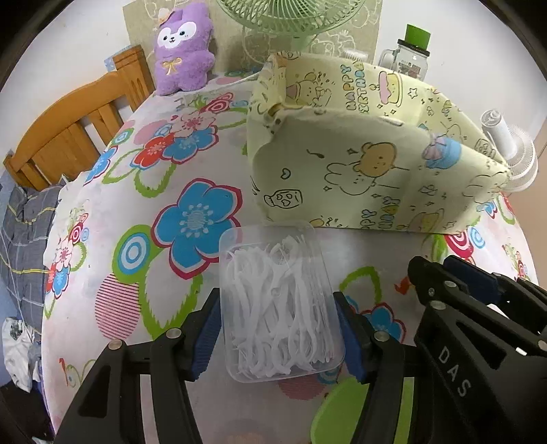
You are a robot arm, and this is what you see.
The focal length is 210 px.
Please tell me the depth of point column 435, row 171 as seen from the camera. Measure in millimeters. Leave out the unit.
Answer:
90
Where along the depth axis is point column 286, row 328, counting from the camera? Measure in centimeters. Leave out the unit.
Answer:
10.1
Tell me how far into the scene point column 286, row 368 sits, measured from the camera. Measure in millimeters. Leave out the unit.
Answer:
90
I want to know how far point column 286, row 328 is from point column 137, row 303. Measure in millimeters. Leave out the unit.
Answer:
120
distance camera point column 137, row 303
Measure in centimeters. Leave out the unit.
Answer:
13.5
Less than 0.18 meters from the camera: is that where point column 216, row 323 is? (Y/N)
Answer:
Y.
